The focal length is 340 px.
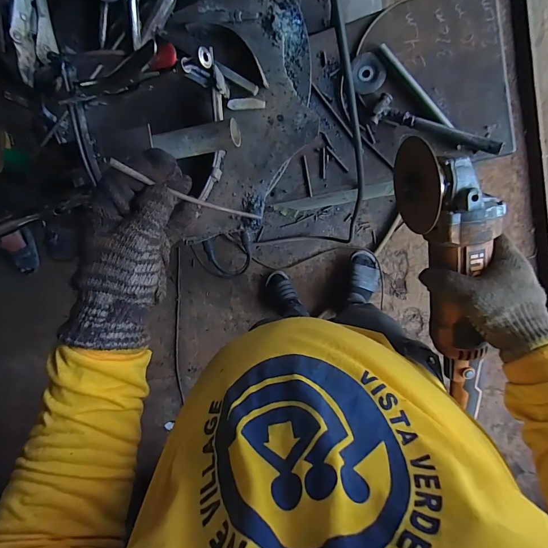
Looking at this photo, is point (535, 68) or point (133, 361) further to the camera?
point (535, 68)

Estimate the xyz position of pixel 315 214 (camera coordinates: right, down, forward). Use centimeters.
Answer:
(14.9, -21.8, 123.8)

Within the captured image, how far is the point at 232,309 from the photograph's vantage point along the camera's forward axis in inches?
52.89

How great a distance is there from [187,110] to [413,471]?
445 millimetres

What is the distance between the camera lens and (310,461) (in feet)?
0.693

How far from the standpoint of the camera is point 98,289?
264 millimetres

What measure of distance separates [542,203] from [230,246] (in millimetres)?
1020

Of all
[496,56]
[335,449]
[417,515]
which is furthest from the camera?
[496,56]

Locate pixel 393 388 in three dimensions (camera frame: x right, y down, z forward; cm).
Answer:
(9.4, 9.0, 27.3)

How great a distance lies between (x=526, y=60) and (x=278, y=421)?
1296 millimetres

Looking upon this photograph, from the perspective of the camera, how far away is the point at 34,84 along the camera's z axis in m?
0.354

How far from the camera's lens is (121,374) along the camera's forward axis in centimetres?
28.5

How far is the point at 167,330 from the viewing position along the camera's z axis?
4.705 ft

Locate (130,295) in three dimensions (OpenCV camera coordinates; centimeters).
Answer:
(-11.8, 1.7, 27.1)

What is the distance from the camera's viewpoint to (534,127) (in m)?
1.027

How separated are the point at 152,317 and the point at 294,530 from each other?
1.346 metres

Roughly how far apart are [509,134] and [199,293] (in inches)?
42.92

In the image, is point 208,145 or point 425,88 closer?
point 208,145

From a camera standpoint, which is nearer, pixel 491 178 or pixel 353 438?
pixel 353 438

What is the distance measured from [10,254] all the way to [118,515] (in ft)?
5.297

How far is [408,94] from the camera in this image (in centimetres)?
66.0

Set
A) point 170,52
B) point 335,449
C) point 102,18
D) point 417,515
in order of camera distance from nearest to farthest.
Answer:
1. point 417,515
2. point 335,449
3. point 170,52
4. point 102,18

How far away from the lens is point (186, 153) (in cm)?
39.7
